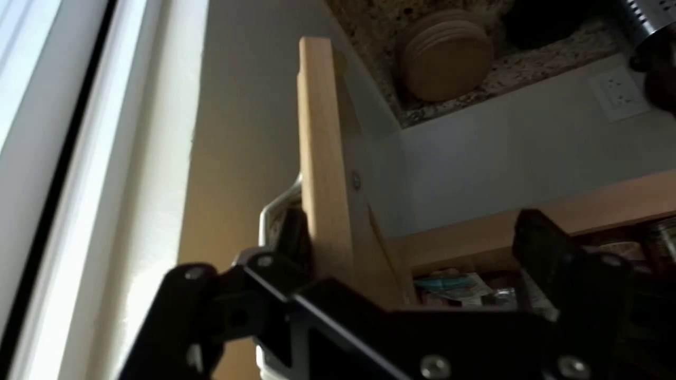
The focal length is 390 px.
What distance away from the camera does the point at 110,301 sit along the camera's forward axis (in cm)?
22.2

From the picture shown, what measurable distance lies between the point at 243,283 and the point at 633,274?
4.45 inches

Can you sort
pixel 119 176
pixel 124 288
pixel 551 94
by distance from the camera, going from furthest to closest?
1. pixel 551 94
2. pixel 119 176
3. pixel 124 288

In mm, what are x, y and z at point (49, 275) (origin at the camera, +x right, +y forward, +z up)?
(-177, 236, -52)

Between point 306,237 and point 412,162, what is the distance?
75.8 cm

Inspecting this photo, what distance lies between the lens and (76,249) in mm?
232

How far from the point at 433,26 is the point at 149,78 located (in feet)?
1.957

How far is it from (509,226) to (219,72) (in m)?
0.320

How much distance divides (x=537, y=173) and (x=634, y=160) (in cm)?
15.5

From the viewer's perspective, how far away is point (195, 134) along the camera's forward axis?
24.9 centimetres

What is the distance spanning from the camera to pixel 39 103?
0.949 feet

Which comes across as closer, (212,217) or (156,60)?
(212,217)

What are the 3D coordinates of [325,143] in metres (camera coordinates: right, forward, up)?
(-0.007, 0.166, 0.020)

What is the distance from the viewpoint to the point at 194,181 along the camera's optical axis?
0.238 meters

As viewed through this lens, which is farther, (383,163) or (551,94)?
(551,94)

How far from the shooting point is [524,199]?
29.48 inches

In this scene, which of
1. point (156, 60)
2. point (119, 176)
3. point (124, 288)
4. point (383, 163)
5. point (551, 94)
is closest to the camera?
point (124, 288)

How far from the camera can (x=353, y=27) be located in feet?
2.157

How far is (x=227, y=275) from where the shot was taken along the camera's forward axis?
0.377ft

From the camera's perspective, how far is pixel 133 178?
256 millimetres

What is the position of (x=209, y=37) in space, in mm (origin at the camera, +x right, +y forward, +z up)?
(-98, 291, 115)

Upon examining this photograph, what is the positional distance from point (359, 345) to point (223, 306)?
0.049 metres

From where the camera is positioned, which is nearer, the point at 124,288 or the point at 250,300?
the point at 250,300
